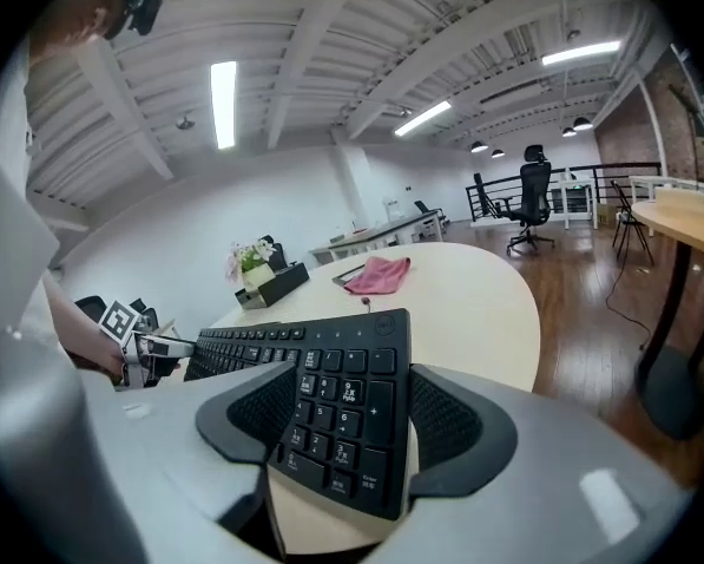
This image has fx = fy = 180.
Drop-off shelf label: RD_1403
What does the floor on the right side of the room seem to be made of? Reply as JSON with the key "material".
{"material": "wood"}
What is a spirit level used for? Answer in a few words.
Checking if a surface is level.
I'm wondering how far pixel 420,306 is from the keyboard at 341,399. Report lengths in m. Round it. Format: JSON
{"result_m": 0.2}
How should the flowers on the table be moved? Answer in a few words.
Gently, keeping them upright.
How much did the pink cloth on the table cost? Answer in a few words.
Can't tell from the photo.
Find the depth of the keyboard at 341,399. Report lengths in m. Round it. Format: JSON
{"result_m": 0.1}
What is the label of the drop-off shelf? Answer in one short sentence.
The drop-off shelf label is RD_1403.
